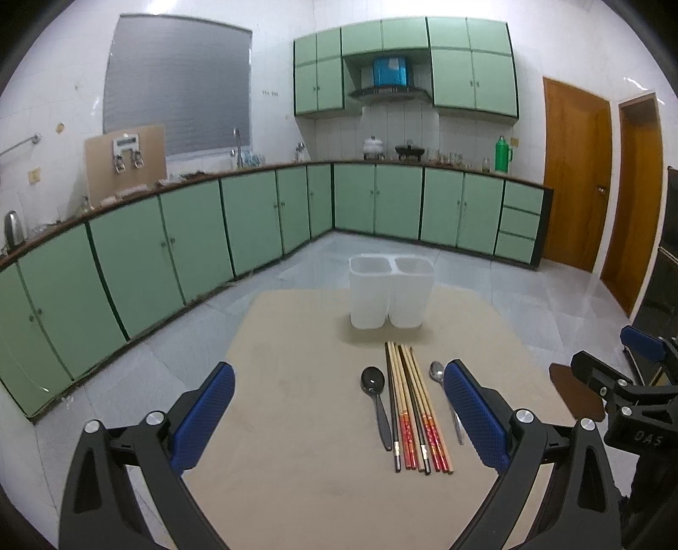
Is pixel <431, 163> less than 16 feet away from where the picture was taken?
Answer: Yes.
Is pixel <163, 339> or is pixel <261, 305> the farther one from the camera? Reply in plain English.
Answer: It's pixel <163, 339>.
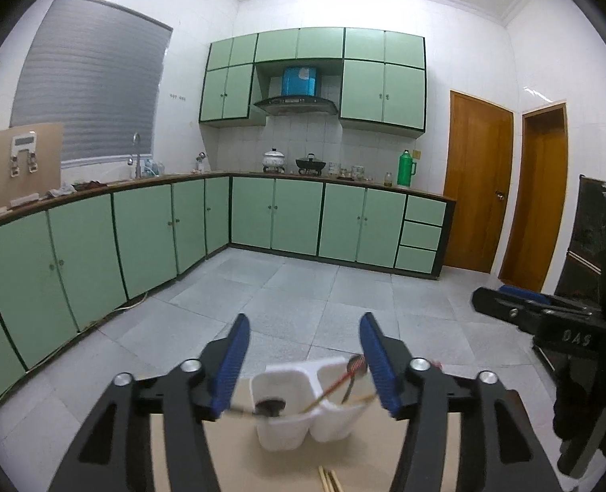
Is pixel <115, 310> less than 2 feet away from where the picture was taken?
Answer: No.
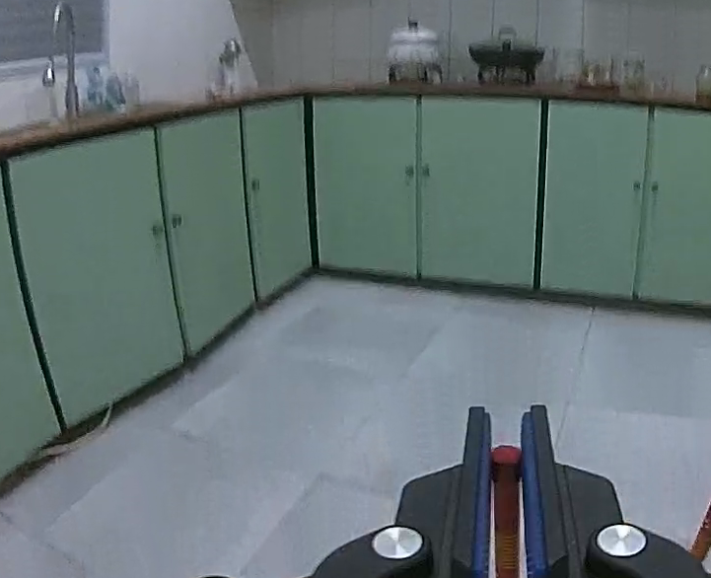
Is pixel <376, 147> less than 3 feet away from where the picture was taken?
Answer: No.
